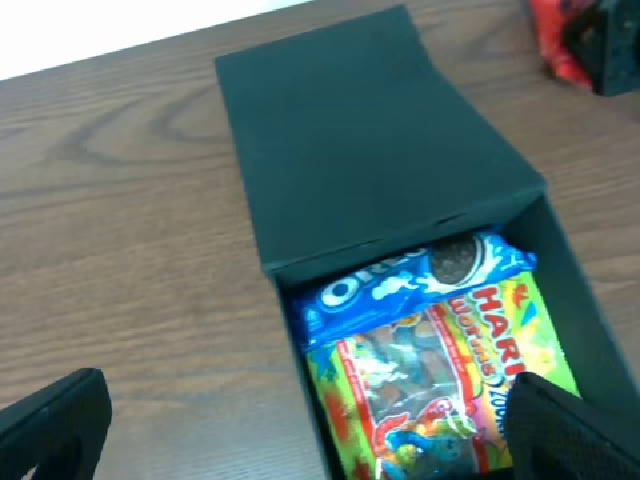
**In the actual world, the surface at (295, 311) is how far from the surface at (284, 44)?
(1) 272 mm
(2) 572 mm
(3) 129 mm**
(1)

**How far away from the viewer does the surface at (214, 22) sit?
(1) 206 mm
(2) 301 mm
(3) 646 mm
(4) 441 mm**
(4)

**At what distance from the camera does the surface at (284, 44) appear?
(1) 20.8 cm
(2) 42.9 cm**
(2)

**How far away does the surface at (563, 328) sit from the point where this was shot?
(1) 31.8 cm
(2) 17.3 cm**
(1)

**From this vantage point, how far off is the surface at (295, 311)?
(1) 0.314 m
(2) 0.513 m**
(1)

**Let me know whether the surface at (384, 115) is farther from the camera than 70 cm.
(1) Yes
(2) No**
(2)

